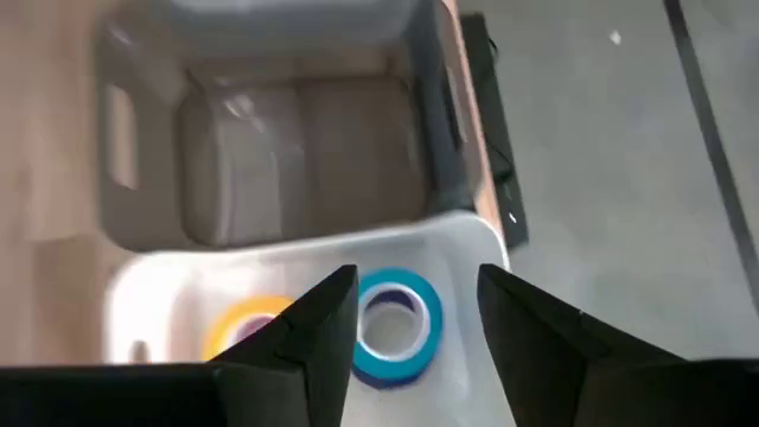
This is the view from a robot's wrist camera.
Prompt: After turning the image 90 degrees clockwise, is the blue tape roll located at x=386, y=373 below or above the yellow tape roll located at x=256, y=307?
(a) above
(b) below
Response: b

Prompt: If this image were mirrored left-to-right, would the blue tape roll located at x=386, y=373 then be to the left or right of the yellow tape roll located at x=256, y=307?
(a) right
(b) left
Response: b

